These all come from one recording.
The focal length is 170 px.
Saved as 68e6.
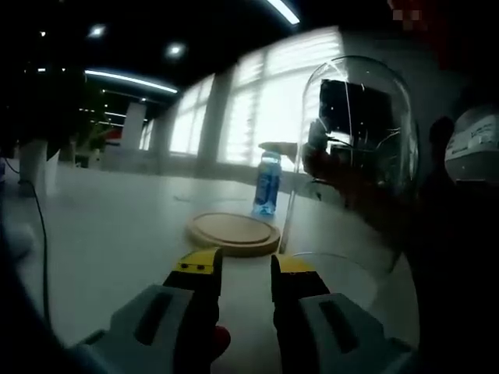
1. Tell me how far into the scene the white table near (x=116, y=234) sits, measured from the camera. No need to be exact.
Its depth is about 183 millimeters.
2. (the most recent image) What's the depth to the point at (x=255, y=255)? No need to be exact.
Roughly 231 millimeters.
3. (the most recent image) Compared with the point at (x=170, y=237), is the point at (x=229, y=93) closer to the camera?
nope
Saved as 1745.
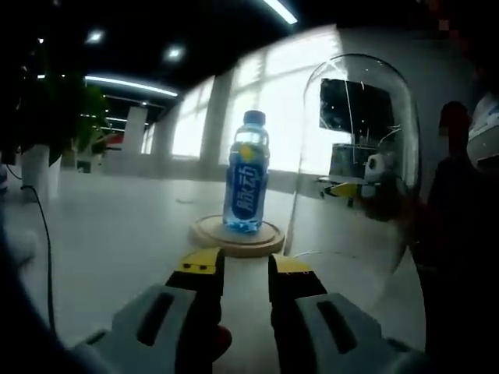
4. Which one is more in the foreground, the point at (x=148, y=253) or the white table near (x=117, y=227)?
That's the point at (x=148, y=253).
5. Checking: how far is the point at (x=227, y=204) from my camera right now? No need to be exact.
The point at (x=227, y=204) sits about 276 millimeters away.
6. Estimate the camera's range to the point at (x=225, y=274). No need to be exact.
Roughly 171 millimeters.
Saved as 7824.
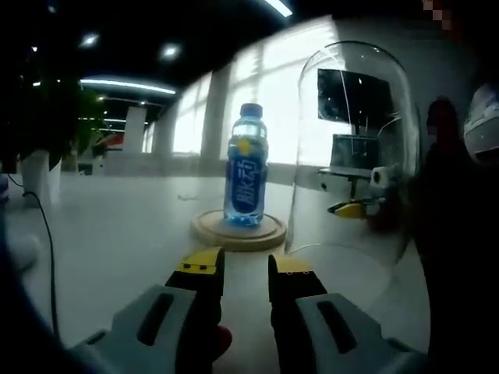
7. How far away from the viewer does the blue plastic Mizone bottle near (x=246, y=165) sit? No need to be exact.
I'd estimate 256 millimeters.
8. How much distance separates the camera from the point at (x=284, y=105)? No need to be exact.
1565 millimeters, roughly.
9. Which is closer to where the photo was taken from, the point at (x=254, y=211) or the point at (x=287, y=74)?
It's the point at (x=254, y=211).
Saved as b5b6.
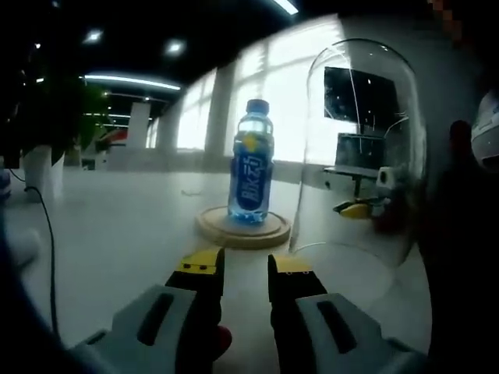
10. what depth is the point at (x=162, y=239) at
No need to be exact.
It's about 209 millimeters away.
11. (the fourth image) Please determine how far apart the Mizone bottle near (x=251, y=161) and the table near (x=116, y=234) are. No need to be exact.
About 249 millimeters apart.
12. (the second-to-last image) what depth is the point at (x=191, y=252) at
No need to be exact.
202 millimeters or so.
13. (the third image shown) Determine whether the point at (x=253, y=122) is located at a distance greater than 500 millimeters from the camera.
nope
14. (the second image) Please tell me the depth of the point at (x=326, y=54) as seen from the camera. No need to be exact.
Somewhere near 1236 millimeters.
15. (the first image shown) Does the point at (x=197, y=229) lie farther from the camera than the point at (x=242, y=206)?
nope
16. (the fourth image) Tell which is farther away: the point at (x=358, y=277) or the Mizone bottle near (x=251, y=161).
Looks like the Mizone bottle near (x=251, y=161).
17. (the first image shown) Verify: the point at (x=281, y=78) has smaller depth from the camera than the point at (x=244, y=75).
yep
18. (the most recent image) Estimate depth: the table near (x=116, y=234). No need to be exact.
181 millimeters or so.
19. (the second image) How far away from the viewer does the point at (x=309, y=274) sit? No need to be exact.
The depth is 81 millimeters.
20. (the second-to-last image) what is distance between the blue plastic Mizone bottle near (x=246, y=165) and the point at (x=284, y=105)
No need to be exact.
~1560 millimeters
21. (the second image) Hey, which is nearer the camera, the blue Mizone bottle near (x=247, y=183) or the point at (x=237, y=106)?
I'd say the blue Mizone bottle near (x=247, y=183).
